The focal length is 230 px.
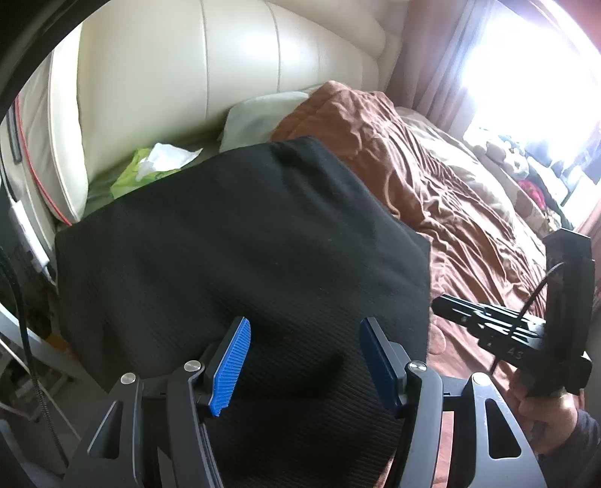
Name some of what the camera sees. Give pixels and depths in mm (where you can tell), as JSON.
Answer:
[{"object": "green tissue pack", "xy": [150, 169], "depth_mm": 228}, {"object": "brown duvet", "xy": [443, 195]}, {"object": "cream headboard", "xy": [180, 75]}, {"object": "pale pillow", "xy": [259, 116], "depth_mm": 372}]

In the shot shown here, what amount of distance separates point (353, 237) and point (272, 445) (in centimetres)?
15.0

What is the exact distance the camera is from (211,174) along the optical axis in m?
0.177

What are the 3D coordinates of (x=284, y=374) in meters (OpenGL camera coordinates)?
(-0.009, -0.060, -0.110)

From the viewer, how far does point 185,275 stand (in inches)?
5.02

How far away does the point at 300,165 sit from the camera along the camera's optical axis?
0.693 ft

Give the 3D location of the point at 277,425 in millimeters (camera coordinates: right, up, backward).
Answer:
(-12, -83, -95)

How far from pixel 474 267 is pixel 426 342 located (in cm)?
42.7

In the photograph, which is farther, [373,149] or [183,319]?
[373,149]

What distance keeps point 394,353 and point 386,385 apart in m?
0.014

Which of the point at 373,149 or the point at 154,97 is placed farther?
the point at 373,149

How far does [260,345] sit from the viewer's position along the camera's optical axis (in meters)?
0.117

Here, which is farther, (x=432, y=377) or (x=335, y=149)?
(x=335, y=149)

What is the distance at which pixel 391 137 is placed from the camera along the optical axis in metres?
0.415

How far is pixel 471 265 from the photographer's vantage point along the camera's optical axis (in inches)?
16.54

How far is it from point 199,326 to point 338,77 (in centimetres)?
90.4

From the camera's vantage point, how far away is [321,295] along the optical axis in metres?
0.142

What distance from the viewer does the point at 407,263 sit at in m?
0.179
